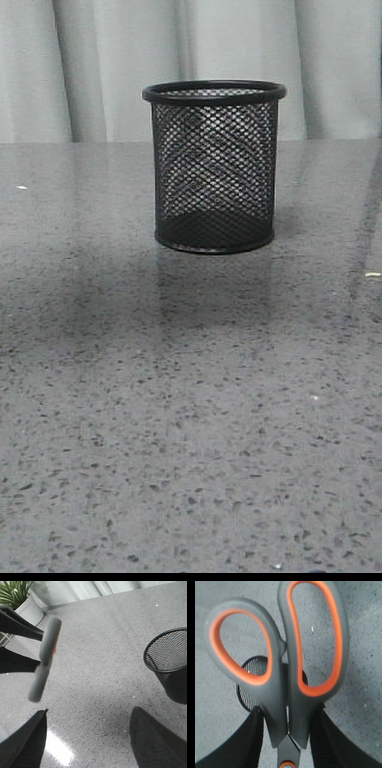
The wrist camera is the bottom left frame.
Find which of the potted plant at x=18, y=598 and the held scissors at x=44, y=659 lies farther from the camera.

The potted plant

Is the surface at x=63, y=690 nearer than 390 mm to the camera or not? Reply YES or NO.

NO

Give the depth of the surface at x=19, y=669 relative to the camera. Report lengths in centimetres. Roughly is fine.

Approximately 24 cm

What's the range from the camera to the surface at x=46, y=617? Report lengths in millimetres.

Approximately 1046 mm

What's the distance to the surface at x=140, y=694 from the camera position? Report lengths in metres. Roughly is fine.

Approximately 0.39 m

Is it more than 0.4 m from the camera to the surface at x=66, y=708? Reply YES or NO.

YES

